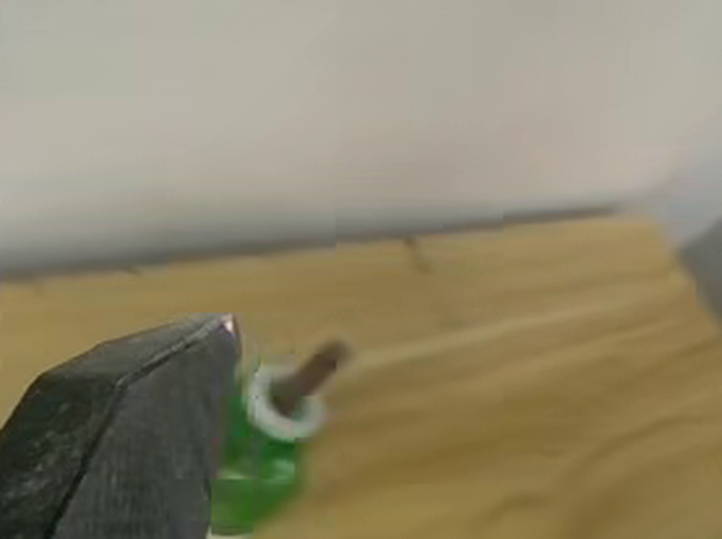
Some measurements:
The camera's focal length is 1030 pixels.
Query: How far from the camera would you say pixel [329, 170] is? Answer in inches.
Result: The camera is 16.0 inches from pixel [329, 170].
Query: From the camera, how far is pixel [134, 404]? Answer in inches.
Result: Somewhere near 3.1 inches.
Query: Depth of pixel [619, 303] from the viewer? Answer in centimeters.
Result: Depth: 53.0 centimeters.
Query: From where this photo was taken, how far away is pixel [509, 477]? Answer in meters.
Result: Depth: 0.390 meters.
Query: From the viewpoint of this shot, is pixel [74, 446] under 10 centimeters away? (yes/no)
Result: yes
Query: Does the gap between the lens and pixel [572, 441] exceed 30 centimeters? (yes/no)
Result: yes
